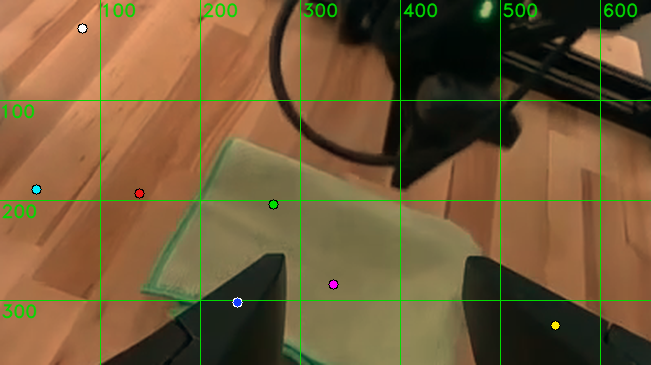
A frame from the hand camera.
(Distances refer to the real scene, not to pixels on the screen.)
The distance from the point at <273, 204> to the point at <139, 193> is 4 in.
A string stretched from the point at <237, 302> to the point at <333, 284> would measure 12 in.
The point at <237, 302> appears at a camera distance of 3 in.
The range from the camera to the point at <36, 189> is 15 in.
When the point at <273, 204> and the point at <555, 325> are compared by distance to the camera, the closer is the point at <555, 325>.
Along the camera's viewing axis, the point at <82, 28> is 19 in out.
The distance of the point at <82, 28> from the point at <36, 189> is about 7 in.
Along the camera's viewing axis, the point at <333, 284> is 15 in out.
